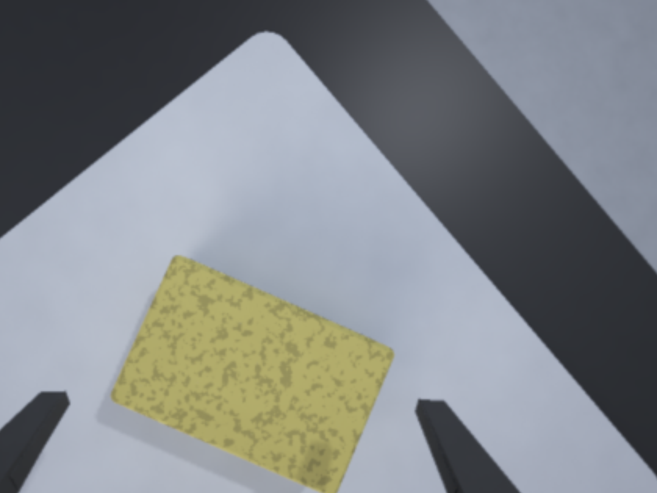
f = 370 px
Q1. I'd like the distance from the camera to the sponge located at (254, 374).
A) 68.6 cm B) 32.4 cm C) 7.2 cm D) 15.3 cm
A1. D

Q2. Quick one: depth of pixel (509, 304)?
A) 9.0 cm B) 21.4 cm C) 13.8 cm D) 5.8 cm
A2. B

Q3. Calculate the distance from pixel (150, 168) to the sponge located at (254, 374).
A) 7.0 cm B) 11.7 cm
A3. B

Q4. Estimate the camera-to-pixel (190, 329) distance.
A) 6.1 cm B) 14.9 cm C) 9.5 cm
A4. B

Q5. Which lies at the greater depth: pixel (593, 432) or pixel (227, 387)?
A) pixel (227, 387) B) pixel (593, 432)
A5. B

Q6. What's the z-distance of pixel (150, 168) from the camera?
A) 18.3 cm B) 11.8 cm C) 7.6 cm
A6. A

